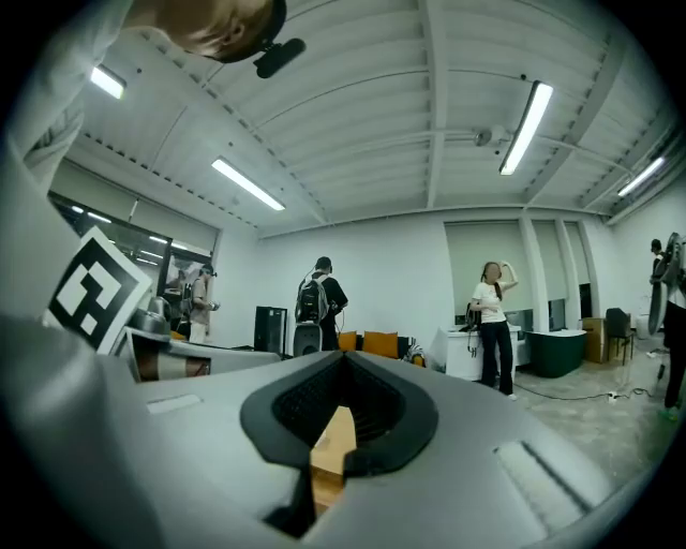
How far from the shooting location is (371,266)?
2.60 metres

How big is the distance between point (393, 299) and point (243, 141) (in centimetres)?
280.1

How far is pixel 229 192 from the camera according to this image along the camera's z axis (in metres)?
2.20

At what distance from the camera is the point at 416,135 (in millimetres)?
1221

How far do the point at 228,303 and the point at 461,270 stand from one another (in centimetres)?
426.0

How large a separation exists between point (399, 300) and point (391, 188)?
1673mm

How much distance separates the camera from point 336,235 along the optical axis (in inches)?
115.81

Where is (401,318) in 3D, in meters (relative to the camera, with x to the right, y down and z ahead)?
(0.839, 0.691, 2.294)

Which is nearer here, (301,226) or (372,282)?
(372,282)

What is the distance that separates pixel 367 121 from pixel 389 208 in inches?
57.13

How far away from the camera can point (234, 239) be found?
301.4 cm

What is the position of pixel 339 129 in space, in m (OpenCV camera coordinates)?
(-0.057, -1.434, 1.312)

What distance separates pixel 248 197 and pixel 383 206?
229.5cm

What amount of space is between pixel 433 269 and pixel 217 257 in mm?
3845

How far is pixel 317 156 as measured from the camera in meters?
1.65

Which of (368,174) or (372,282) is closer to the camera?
(368,174)

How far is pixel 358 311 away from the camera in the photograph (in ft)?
8.36

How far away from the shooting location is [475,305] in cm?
158.6

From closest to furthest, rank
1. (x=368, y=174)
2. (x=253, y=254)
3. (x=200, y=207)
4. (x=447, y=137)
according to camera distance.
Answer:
(x=447, y=137)
(x=368, y=174)
(x=200, y=207)
(x=253, y=254)

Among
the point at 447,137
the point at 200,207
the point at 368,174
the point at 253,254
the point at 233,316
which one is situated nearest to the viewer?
the point at 447,137

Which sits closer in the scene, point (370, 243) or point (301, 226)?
point (370, 243)

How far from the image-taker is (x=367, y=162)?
1738 millimetres

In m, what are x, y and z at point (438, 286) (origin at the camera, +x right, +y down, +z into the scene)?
(1.374, 0.209, 2.180)
